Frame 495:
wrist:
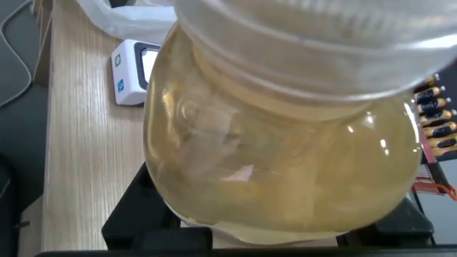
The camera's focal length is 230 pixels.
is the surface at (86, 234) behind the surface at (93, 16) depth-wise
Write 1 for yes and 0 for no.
0
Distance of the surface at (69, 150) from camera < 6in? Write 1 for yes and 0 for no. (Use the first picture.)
0
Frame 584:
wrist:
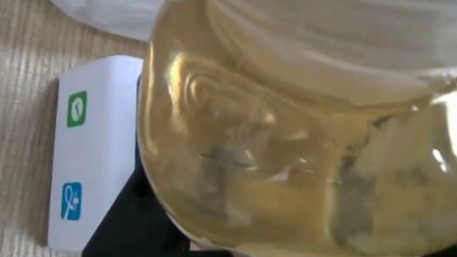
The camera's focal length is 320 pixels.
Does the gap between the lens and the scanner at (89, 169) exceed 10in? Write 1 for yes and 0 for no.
0
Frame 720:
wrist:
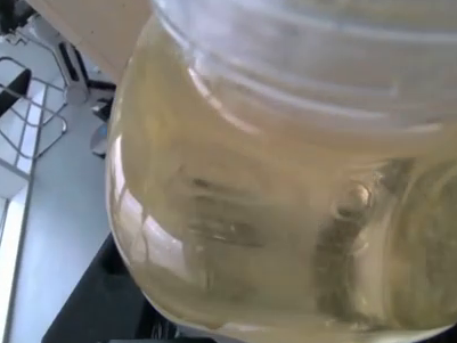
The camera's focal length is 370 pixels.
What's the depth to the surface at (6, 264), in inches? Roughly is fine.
Approximately 79in.
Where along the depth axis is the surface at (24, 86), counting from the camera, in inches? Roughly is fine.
Somewhere near 100in.
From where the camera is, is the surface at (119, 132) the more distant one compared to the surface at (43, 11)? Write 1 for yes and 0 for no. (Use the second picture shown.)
0
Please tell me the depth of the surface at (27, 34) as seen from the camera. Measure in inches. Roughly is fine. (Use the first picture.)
It's about 37in away.
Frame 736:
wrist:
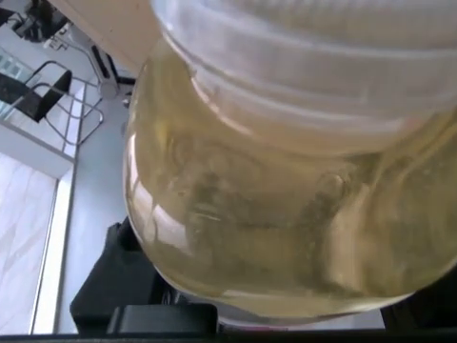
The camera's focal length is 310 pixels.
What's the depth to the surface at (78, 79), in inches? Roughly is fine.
The depth is 112in.
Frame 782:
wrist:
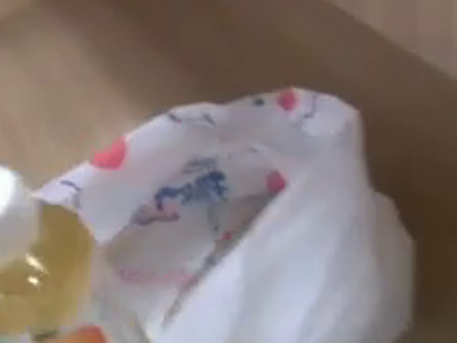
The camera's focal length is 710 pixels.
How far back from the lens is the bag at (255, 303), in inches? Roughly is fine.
Depth: 13in.
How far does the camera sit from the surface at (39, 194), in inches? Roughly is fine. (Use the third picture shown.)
I'd estimate 91in.
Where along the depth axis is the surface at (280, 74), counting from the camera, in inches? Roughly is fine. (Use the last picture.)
Depth: 24in.
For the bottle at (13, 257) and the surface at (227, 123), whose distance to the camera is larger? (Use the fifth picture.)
The surface at (227, 123) is further.
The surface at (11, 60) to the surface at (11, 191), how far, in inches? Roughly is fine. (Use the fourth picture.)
approx 46in
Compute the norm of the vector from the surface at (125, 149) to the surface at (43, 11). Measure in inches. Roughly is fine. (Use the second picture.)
Roughly 4in.
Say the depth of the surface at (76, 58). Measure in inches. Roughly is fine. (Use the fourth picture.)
The camera is 108in from the surface at (76, 58).
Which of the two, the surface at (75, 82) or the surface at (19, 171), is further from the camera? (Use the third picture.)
The surface at (19, 171) is further.
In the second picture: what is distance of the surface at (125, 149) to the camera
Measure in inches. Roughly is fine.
6in or so.
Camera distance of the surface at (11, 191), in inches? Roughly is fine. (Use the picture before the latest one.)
Roughly 112in.
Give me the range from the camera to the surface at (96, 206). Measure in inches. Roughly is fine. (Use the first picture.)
Its depth is about 12in.
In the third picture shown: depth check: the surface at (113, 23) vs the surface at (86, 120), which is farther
The surface at (86, 120), by depth.
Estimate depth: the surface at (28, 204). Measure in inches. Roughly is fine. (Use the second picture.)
Approximately 7in.
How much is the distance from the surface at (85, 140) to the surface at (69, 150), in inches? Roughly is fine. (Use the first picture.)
approx 1in
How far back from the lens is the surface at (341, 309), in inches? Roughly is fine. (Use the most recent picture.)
The surface at (341, 309) sits about 14in away.
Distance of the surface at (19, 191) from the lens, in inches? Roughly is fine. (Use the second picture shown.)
7in.
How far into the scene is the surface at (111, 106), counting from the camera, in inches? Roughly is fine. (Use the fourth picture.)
It's roughly 105in from the lens.
